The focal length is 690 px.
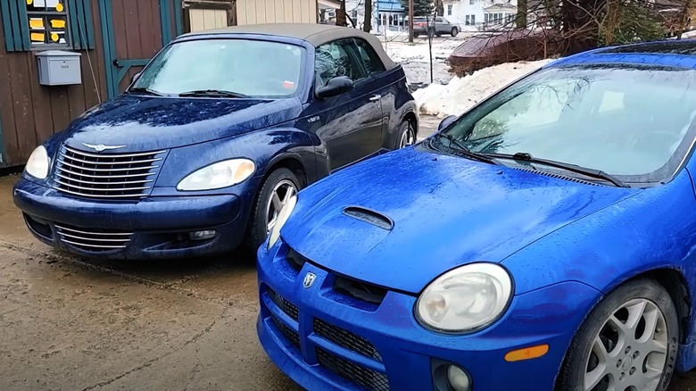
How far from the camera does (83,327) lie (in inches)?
154

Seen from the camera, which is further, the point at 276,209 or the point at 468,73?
the point at 468,73

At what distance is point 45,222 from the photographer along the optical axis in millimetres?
4566

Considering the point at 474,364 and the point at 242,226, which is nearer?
the point at 474,364

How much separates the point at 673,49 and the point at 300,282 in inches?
100

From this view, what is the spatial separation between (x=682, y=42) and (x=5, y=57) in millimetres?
6467

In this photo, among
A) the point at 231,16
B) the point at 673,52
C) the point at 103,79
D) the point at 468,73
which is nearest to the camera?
the point at 673,52

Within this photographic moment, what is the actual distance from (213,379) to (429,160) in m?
1.55

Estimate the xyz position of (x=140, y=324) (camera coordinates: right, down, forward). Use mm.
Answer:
(-1190, 740, 3945)

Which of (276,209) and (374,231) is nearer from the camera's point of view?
(374,231)

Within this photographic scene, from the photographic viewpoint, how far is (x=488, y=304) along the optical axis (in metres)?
2.39

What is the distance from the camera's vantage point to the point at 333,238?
286 cm

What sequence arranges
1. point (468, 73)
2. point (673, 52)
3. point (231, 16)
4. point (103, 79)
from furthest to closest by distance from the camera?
point (468, 73), point (231, 16), point (103, 79), point (673, 52)

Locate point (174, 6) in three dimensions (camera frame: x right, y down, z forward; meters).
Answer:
(-2.30, -2.50, 9.09)

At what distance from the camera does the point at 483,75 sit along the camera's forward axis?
13195mm

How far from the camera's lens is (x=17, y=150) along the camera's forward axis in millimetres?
7504

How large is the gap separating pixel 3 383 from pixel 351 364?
5.99 ft

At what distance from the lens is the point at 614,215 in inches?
105

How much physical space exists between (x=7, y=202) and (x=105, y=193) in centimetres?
275

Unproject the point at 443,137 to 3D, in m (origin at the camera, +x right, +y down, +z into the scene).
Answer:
(0.56, -0.34, 4.03)

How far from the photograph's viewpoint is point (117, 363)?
350 cm

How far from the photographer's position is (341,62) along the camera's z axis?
6.02 m

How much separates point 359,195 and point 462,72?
13.1m
